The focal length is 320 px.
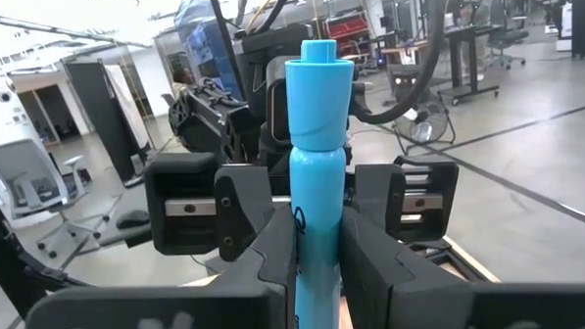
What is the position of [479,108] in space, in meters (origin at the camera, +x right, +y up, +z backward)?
(2.410, 0.726, -4.134)

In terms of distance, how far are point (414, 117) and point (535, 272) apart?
6.510 ft

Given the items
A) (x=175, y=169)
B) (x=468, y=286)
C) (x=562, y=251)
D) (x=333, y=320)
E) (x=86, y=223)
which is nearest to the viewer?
(x=468, y=286)

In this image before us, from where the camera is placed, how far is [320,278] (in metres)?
0.097

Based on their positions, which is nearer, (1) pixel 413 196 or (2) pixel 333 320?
(2) pixel 333 320

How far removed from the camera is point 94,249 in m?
2.749

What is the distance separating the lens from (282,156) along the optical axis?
214 millimetres

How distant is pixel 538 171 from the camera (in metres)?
2.478

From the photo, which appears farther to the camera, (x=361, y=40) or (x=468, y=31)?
(x=361, y=40)

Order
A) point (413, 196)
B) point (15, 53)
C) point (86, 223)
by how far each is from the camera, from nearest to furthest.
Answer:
1. point (413, 196)
2. point (86, 223)
3. point (15, 53)

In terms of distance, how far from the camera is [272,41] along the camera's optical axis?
0.779 feet

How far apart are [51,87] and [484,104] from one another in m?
5.919

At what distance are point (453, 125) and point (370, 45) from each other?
6.768 feet

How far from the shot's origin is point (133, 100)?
462.9 cm

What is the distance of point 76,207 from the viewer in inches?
135.91

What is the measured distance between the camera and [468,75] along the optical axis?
15.183ft

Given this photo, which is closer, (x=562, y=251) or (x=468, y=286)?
(x=468, y=286)

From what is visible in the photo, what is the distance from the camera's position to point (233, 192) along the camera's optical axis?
0.550ft

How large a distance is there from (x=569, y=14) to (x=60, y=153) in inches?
308.18

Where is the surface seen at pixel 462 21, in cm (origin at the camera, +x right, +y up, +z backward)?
(239.8, 203.3, -452.1)

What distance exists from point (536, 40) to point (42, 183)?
281.44 inches

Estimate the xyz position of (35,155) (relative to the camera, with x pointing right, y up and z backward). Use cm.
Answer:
(-222.7, 8.0, -268.1)

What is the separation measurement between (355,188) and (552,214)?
7.931 ft
